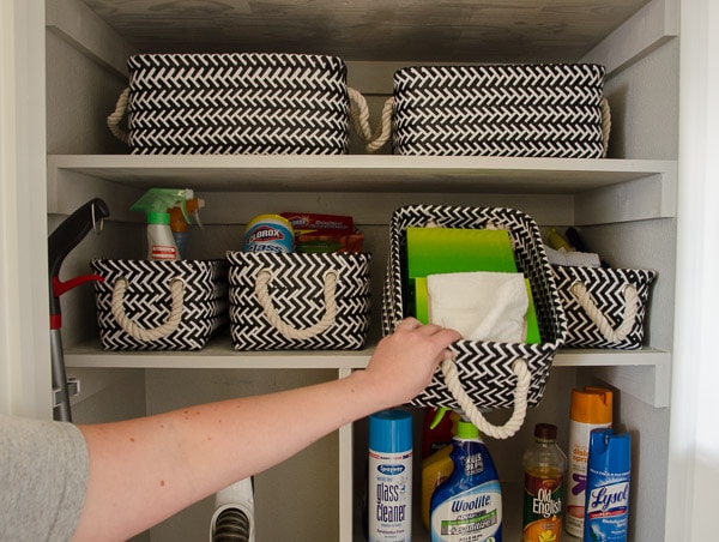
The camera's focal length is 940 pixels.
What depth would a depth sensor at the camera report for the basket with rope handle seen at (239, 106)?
1.47 m

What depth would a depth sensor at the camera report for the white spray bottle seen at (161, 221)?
1.53 m

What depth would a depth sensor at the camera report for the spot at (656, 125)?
1.49 m

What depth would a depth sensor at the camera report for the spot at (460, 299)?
1.41 m

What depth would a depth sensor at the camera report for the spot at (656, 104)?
1.49 m

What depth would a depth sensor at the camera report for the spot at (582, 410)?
1.60 m

